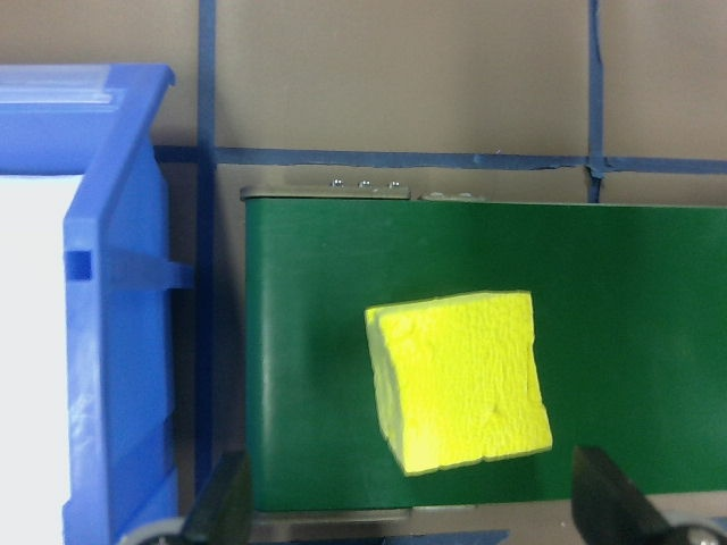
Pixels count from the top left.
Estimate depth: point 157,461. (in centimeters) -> Somewhere near 26 cm.
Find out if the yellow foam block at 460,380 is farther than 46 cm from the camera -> no
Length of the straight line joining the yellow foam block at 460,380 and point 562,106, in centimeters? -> Estimated: 22 cm.
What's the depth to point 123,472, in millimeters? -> 202 mm or so.
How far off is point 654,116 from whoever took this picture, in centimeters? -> About 34 cm.
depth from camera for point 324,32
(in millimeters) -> 320 mm from the camera.
